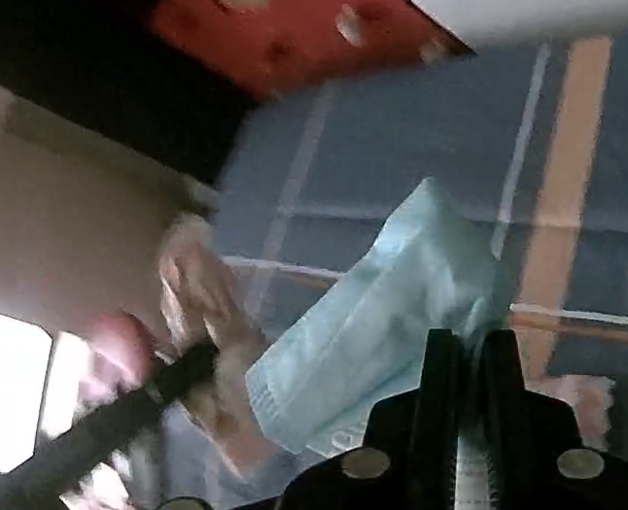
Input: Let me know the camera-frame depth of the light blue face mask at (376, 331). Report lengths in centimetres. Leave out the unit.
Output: 12.4
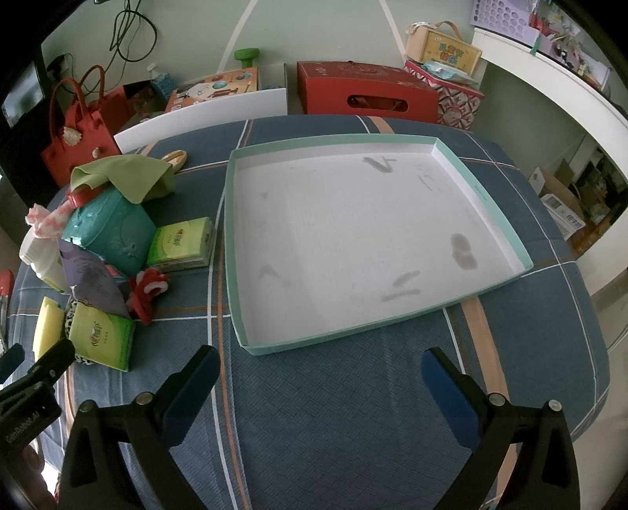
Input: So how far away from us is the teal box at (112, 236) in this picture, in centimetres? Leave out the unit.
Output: 15.6
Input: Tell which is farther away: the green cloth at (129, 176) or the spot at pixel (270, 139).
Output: spot at pixel (270, 139)
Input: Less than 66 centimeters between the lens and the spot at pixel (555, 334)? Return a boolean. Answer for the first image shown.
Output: true
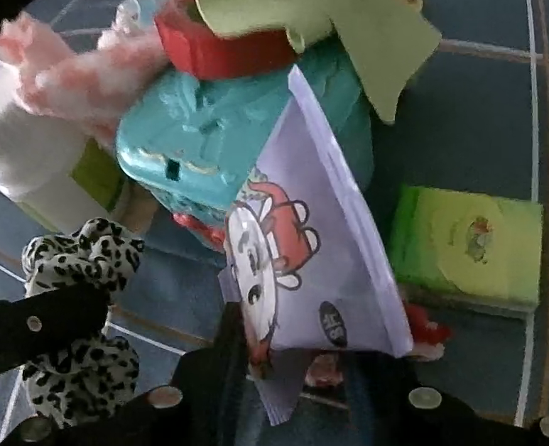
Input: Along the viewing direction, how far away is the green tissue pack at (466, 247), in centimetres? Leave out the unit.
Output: 15.5
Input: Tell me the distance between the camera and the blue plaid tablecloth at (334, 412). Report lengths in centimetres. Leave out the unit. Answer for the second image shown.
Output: 15.5
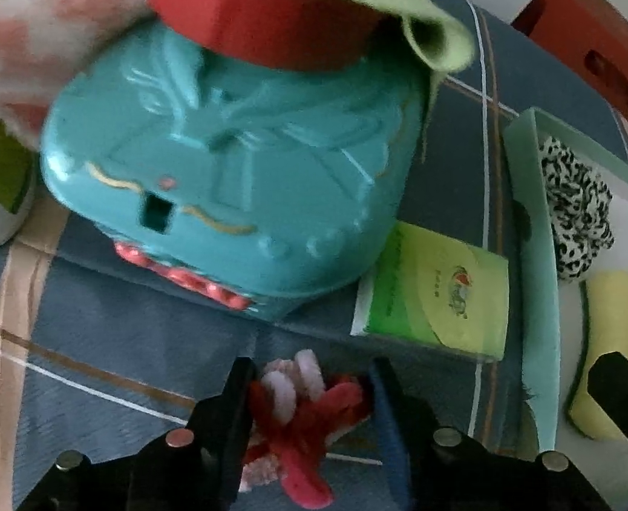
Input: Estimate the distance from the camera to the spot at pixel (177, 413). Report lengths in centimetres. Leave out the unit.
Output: 10.2
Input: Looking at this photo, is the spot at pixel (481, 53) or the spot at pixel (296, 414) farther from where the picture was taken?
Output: spot at pixel (481, 53)
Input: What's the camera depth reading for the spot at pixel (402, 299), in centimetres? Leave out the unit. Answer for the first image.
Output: 12.2
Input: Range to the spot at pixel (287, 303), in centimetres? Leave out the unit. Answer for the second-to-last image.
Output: 9.1
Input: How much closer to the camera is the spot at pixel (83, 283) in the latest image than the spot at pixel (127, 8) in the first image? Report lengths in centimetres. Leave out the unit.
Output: 44.9
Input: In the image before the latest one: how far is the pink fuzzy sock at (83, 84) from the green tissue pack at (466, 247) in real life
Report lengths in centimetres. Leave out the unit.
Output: 15.7
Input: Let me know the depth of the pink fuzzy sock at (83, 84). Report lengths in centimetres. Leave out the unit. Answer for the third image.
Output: 14.5
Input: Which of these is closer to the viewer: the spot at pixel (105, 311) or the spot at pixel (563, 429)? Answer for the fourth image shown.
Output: spot at pixel (105, 311)
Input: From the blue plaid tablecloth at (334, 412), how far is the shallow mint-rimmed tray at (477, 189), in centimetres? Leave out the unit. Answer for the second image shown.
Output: 29.2
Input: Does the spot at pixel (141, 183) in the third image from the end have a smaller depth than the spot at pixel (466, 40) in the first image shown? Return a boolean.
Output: true
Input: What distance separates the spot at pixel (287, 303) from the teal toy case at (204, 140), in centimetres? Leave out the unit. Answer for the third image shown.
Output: 6.4
